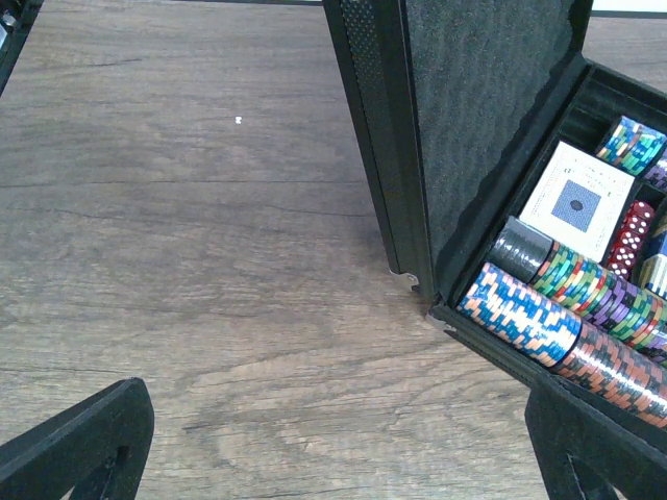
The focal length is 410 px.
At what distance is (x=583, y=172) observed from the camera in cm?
32.2

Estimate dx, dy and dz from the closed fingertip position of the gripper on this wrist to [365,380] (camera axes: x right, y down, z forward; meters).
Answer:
(0.018, 0.051, 0.181)

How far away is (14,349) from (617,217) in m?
0.443

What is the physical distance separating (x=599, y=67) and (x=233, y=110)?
0.334m

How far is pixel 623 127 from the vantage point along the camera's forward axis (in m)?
0.322

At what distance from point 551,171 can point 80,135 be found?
396mm

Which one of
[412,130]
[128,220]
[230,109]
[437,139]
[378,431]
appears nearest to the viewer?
[412,130]

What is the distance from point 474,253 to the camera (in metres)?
0.276

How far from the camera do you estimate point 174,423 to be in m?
0.259

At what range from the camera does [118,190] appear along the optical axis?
1.082 feet

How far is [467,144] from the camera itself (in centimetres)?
25.5

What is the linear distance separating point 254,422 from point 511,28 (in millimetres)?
292

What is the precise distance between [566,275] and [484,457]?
130mm

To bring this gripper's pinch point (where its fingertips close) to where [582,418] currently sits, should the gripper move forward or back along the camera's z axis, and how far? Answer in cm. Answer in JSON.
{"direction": "back", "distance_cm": 2.1}

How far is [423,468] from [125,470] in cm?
21.7

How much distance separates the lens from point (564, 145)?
332mm

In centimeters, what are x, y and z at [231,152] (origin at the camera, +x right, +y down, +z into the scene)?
(-9.1, -8.7, 35.0)

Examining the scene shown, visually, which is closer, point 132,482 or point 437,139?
point 132,482

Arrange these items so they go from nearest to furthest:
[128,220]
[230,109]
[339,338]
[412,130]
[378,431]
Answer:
[412,130] < [378,431] < [339,338] < [128,220] < [230,109]

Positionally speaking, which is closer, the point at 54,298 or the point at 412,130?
the point at 412,130

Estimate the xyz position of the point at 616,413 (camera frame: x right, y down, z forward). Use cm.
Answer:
(4.9, 2.8, 7.0)

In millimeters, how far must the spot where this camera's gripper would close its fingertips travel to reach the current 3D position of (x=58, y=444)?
55

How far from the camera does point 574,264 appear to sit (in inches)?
10.59

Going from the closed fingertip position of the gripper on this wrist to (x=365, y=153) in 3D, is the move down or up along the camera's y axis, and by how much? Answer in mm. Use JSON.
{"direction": "up", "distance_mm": 80}

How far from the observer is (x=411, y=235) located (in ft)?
0.711

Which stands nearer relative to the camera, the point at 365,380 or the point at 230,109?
the point at 365,380

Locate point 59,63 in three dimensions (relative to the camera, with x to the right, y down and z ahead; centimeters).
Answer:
(-26.6, -18.3, 38.6)
